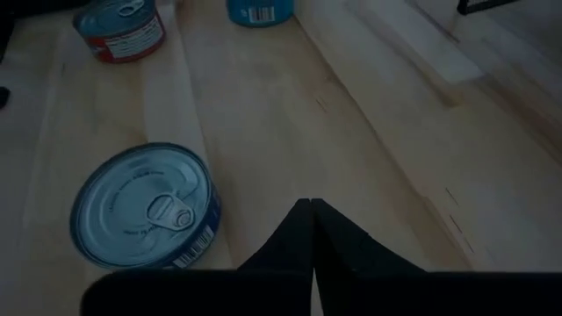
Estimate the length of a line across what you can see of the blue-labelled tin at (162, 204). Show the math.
Physical size ~ 8.7 cm
Edge pixels: (72, 206), (219, 204)
Size in pixels = sqrt((219 - 72)**2 + (206 - 204)**2) = 147 px
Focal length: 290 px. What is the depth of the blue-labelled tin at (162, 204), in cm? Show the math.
Distance from the camera = focal length * physical size / size in pixels = 290 * 8.7 / 147 = 17.2 cm
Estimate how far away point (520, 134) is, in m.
0.228
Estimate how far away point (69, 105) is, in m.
0.269
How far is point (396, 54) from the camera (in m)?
0.292
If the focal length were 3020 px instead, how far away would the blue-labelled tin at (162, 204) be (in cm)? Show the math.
Distance from the camera = focal length * physical size / size in pixels = 3020 * 8.7 / 147 = 178.7 cm
